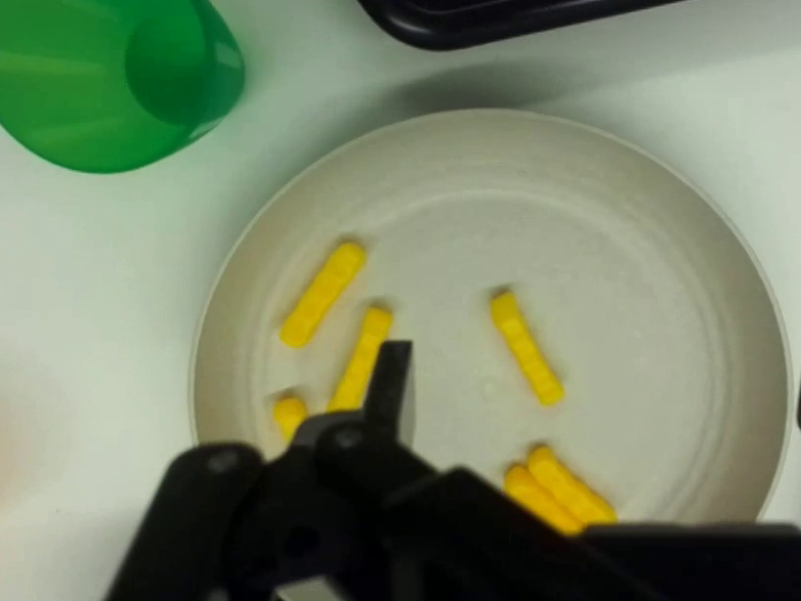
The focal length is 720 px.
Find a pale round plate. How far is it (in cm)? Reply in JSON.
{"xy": [489, 199], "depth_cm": 30.7}
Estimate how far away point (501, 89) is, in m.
0.304
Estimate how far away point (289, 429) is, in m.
0.318
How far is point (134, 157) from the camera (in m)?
0.242
